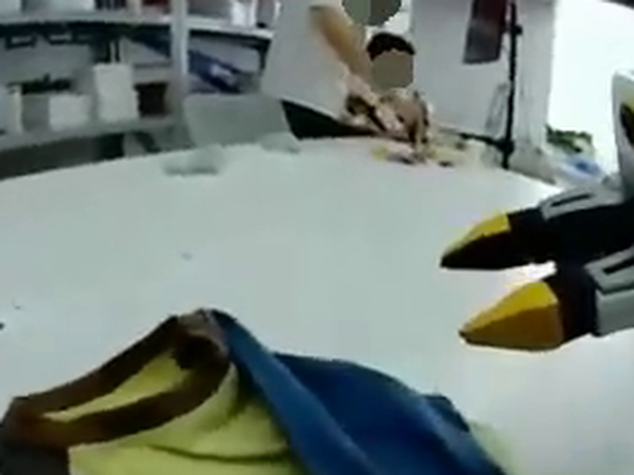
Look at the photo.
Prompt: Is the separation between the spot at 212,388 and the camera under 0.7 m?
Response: Yes

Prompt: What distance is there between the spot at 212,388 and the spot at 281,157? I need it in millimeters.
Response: 1049 mm

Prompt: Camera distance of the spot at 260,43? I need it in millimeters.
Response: 3881 mm

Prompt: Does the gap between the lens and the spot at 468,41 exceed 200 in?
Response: No

